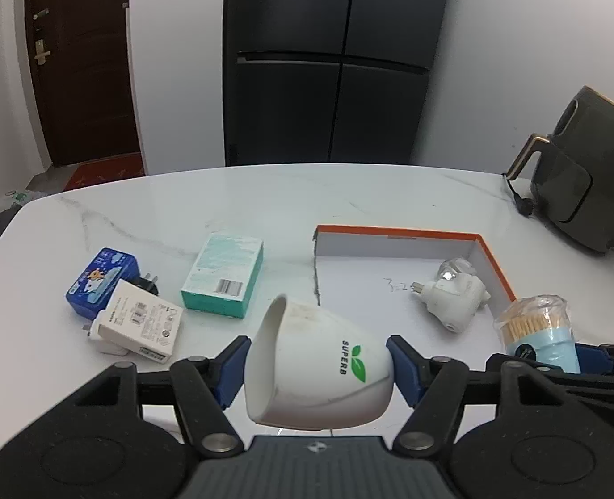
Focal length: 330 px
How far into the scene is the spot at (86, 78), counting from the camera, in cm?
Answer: 158.5
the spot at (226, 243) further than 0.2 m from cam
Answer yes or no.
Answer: Yes
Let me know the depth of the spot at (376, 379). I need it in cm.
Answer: 11.9
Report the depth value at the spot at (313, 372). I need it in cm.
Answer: 10.8
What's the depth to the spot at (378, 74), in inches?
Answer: 47.6
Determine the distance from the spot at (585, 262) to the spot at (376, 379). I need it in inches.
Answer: 25.1
